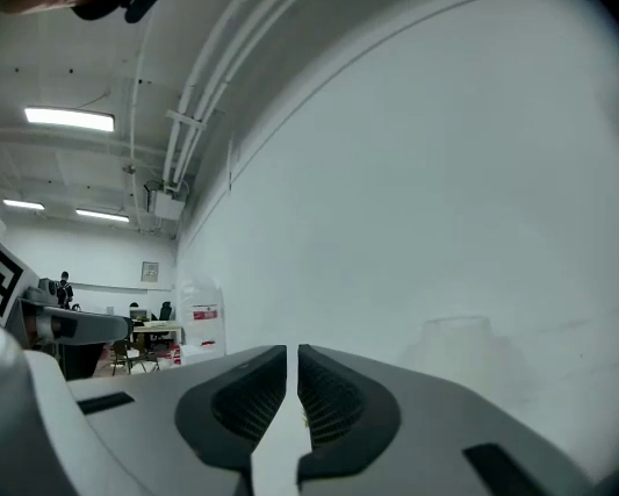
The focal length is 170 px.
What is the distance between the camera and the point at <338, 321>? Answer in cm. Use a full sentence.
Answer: Looking through the camera, the point at <338, 321> is about 50.6 cm away.
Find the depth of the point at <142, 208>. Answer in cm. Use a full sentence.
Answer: In camera coordinates, the point at <142, 208> has a depth of 299.1 cm.
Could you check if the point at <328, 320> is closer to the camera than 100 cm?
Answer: Yes
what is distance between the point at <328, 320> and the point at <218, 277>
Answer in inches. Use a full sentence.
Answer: The distance of the point at <328, 320> from the point at <218, 277> is about 44.0 in.
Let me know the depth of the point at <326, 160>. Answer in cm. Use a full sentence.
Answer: Seen from the camera, the point at <326, 160> lies at a depth of 63.8 cm.
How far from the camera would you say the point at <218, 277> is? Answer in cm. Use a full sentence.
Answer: The point at <218, 277> sits 131.1 cm from the camera.
